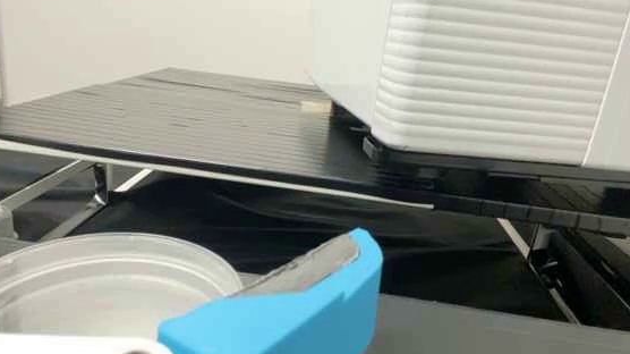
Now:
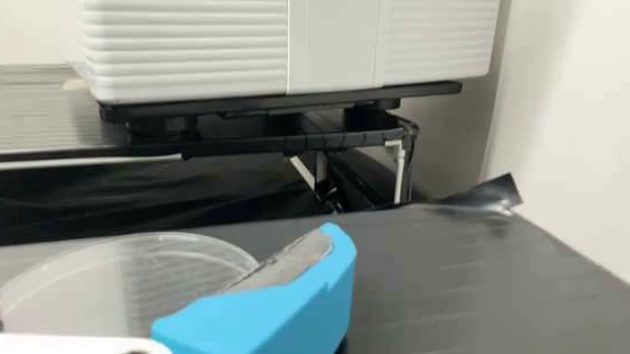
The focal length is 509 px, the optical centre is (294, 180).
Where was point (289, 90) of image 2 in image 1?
[585, 163]
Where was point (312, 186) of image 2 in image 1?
[524, 253]
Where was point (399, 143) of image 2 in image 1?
out of view
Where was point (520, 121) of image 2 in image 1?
out of view
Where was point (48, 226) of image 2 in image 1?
[256, 233]
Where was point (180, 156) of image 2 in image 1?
[432, 206]
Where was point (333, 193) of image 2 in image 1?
[551, 267]
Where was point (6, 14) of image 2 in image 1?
[244, 29]
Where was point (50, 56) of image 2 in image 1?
[272, 71]
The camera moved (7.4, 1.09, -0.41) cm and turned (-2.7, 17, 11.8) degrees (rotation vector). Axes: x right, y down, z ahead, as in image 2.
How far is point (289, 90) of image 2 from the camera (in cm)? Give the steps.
In image 1: (585, 163)
Lens distortion: small
Without the rotation = (585, 163) rotated by (2.7, -17, -11.8) degrees = (400, 104)
Disparity in x = 400 - 289 = 111 px
Pixels from centre = 400 - 294 = 106 px
Depth = (focal length × move right - pixels from centre × move ahead) / disparity = (509 × 7.4 - 106 × (-0.41)) / 111 = (3766.6 - (-43.46)) / 111 = 3810.06 / 111 = 34.3 cm
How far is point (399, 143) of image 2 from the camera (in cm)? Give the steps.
In image 1: out of view, so can't triangulate
Depth ≈ 44.0 cm
